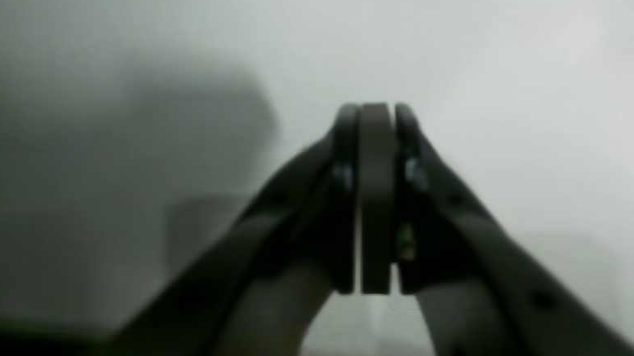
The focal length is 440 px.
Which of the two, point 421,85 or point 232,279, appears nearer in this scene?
point 232,279

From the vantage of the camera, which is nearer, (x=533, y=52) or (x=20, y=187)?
(x=533, y=52)

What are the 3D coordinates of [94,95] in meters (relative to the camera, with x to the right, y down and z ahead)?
(-0.090, -0.034, 0.191)

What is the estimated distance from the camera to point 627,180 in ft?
0.46

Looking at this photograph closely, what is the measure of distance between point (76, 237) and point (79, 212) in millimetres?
11

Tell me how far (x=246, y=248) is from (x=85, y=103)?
0.495 feet

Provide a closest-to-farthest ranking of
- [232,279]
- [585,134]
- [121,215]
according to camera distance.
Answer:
[232,279]
[585,134]
[121,215]

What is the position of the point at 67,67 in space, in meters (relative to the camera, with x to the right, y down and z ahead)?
(-0.102, -0.047, 0.193)

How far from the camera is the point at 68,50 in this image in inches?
7.55

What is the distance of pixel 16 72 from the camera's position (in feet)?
0.66

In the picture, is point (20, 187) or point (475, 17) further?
point (20, 187)

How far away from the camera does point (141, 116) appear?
0.612 ft

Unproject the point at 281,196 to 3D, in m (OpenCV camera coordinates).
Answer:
(-0.006, 0.003, 0.087)

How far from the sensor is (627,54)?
135 mm

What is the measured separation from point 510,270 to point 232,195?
0.13 m

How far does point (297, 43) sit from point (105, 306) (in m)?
0.14

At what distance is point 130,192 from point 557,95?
6.68 inches

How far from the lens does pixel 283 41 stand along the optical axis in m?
0.17

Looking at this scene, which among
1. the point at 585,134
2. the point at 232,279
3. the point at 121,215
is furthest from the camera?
the point at 121,215

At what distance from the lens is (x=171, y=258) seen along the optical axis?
19.2 cm

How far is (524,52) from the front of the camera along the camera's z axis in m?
0.14

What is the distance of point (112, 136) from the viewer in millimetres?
192

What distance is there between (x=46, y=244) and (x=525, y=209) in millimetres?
197
